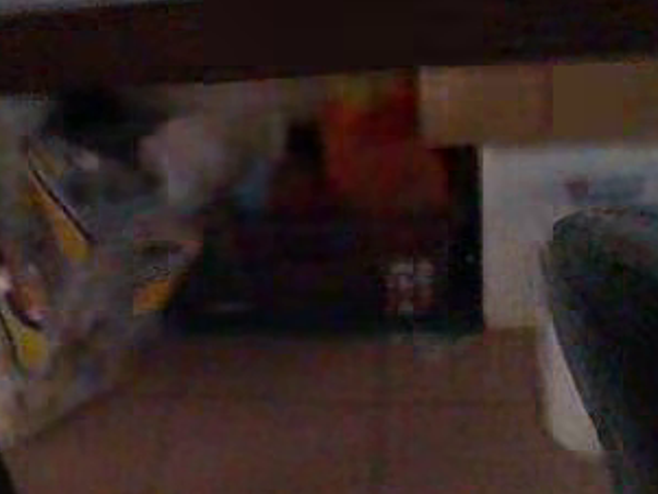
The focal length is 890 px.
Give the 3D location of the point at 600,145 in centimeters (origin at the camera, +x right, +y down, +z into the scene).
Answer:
(30.9, -12.0, 106.3)

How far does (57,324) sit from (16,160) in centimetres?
23.3

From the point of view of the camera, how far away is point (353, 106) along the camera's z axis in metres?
1.15

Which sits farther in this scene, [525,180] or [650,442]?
[525,180]

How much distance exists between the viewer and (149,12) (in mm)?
529

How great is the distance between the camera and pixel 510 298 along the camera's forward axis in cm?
120.3

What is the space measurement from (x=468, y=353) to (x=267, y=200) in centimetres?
33.4

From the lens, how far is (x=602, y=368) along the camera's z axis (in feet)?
0.31

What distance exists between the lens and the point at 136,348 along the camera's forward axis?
1.14 metres

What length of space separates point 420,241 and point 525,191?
0.16 m

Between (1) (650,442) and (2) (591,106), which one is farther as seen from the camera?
(2) (591,106)

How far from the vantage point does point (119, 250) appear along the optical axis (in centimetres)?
109.9

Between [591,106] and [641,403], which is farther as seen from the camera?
[591,106]

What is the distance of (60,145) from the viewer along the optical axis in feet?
3.66

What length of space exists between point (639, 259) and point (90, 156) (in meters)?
1.09

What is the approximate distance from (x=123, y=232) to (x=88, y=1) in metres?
0.61

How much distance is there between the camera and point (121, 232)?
110.4 cm

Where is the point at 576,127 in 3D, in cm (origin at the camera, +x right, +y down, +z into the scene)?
(28.5, -14.2, 107.4)

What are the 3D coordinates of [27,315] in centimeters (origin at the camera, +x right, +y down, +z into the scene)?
(-39.2, 9.0, 111.6)

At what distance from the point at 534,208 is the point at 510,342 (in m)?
0.22

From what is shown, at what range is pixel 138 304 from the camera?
3.538ft
